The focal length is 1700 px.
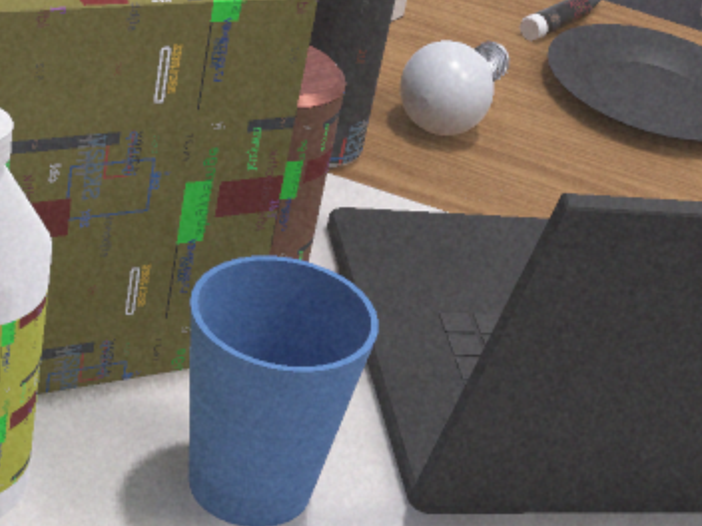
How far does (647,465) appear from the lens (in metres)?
0.770

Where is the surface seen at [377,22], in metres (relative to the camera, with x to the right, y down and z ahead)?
(0.015, -0.135, 0.958)

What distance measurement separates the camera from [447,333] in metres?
0.877

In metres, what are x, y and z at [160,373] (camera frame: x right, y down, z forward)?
(-0.091, 0.053, 0.827)

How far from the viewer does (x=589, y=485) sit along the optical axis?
778 millimetres

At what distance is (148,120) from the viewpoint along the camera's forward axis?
735 millimetres

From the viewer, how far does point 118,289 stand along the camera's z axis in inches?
30.86

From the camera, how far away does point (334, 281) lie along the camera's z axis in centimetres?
74.8

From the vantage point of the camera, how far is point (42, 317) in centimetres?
69.3

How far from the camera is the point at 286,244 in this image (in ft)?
2.868

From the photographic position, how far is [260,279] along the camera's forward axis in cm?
75.2
